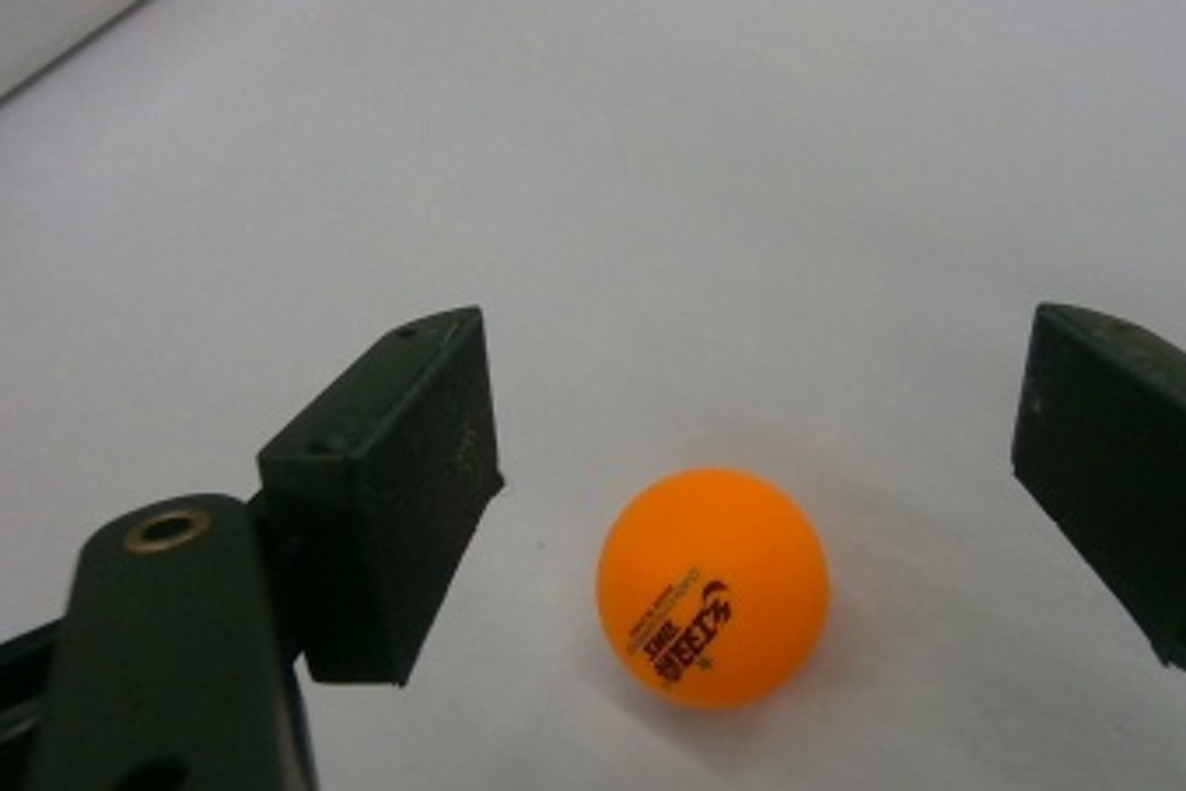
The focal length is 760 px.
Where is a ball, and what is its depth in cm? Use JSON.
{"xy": [711, 579], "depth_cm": 11.4}
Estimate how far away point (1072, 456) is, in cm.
9.0
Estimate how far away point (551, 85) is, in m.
0.252
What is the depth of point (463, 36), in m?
0.276
